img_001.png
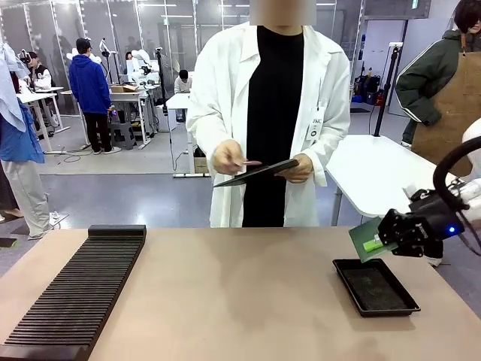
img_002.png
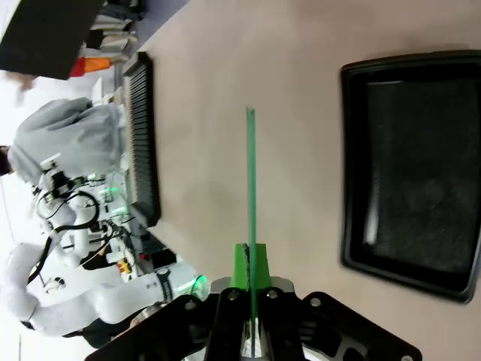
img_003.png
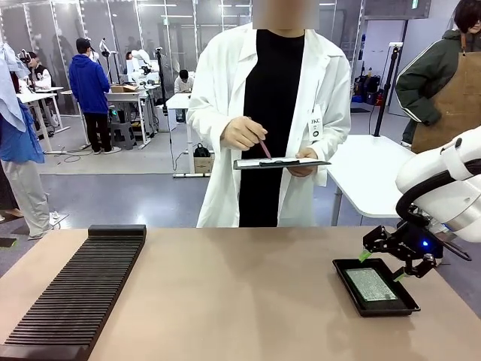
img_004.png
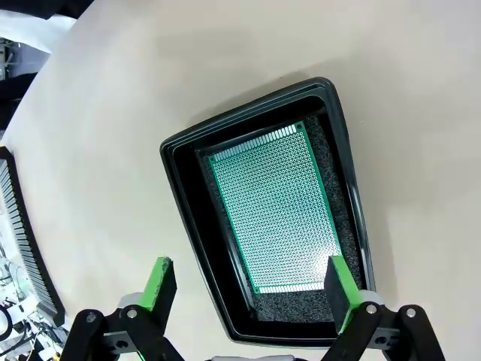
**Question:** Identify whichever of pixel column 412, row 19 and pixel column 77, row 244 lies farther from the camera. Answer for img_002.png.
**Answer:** Pixel column 77, row 244.

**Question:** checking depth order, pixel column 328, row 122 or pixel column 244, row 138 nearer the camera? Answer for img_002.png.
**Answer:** Pixel column 328, row 122.

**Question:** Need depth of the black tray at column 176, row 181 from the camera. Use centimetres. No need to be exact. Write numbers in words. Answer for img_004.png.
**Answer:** Twenty-one centimetres.

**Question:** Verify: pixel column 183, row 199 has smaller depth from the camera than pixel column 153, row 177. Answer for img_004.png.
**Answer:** Yes.

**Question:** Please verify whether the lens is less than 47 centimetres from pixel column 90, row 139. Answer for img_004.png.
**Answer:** Yes.

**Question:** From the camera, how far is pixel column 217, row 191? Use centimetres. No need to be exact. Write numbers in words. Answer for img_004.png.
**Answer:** Twenty-two centimetres.

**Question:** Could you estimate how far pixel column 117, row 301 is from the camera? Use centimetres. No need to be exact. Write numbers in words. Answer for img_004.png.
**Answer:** Thirty-seven centimetres.

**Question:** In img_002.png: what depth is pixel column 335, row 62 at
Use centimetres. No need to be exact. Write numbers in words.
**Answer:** Twenty-five centimetres.

